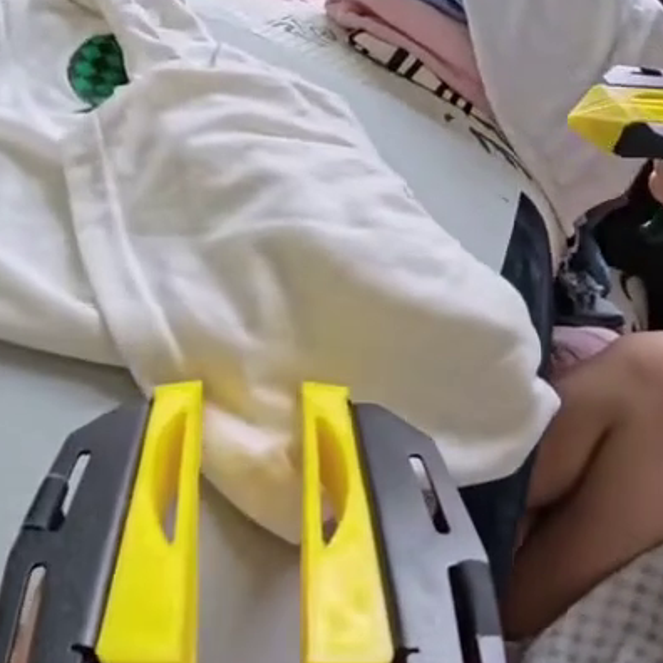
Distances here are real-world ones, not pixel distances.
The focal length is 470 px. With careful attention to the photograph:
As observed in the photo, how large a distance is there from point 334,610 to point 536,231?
12.97 inches

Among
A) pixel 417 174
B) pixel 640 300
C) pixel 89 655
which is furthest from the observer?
pixel 640 300

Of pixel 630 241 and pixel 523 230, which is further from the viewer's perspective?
pixel 630 241

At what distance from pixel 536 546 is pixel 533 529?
0.064 ft

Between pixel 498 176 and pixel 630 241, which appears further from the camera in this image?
pixel 630 241

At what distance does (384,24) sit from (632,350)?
398 millimetres

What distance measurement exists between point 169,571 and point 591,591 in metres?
0.442

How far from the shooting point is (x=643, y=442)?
349mm

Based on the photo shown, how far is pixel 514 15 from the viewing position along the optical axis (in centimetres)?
39.5

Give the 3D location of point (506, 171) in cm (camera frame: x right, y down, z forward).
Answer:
(14.9, -13.4, 37.8)

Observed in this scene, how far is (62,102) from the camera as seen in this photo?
0.759 feet

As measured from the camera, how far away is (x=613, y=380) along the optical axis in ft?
1.255

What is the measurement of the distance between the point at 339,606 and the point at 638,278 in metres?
1.081

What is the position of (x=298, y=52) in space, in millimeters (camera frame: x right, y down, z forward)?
(-22, -258, 398)

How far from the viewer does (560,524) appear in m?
0.403

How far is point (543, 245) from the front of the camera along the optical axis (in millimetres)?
329

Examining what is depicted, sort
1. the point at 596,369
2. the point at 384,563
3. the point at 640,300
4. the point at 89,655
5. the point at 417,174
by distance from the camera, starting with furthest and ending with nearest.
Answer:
the point at 640,300, the point at 596,369, the point at 417,174, the point at 384,563, the point at 89,655

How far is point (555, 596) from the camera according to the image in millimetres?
384

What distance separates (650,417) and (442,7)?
1.467 ft

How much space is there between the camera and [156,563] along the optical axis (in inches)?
2.64

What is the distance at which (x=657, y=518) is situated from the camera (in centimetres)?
33.6

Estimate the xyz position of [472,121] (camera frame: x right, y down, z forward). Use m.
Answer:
(0.141, -0.202, 0.428)

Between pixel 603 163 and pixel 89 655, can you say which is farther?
pixel 603 163
